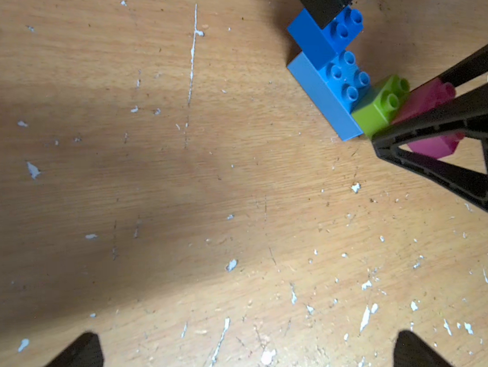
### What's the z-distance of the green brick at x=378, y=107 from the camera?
I'd say 178 mm.

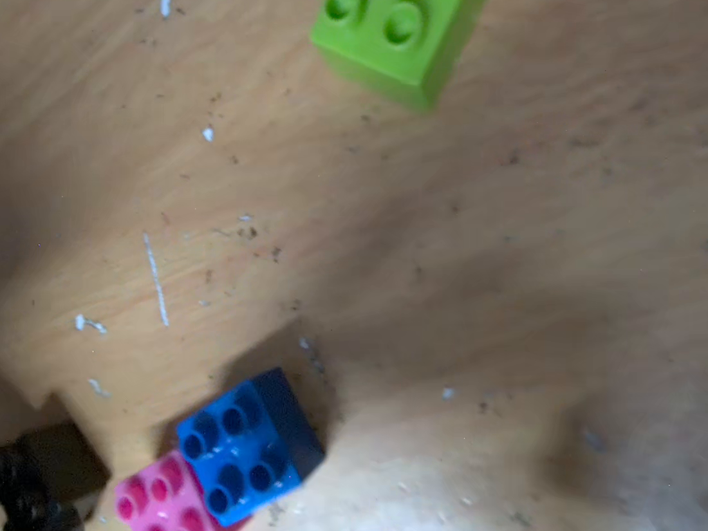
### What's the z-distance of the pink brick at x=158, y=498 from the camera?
I'd say 138 mm.

